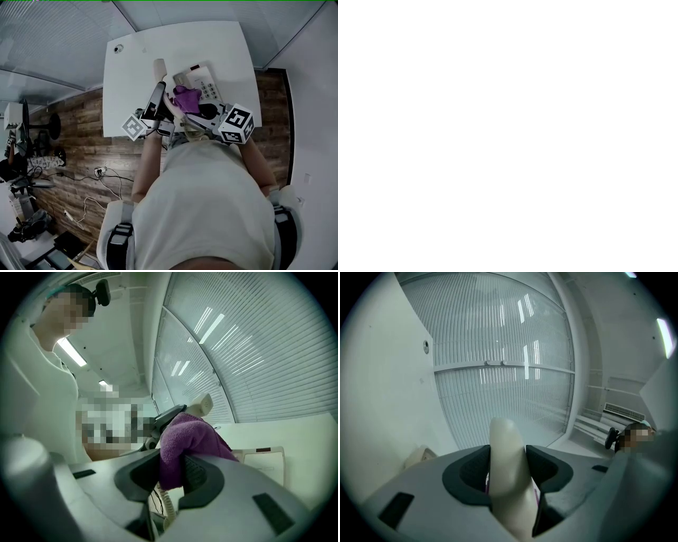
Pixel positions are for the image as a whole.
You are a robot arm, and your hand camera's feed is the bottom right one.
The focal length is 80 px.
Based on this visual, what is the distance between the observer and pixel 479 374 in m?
0.48

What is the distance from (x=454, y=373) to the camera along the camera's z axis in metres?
0.41

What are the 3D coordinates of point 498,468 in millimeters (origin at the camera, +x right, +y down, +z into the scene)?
(-13, 72, 77)

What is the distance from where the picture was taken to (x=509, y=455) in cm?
8.7

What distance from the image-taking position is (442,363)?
34.7 cm

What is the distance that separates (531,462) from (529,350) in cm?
75.0

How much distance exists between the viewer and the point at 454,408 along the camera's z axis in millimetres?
458

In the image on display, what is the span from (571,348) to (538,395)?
1.04 m

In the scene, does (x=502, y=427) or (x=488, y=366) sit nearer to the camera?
(x=502, y=427)

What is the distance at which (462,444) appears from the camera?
1.741 feet

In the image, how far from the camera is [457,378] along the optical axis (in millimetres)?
426

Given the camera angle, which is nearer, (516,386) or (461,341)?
(461,341)

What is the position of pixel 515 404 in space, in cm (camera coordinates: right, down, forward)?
(4.8, -1.6, 66.2)

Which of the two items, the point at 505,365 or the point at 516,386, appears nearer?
the point at 505,365

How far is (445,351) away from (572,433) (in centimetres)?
238.3

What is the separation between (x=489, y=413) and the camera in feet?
1.89

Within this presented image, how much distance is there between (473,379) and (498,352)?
0.808 ft

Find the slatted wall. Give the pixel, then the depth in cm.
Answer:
[498,351], 47.7 cm
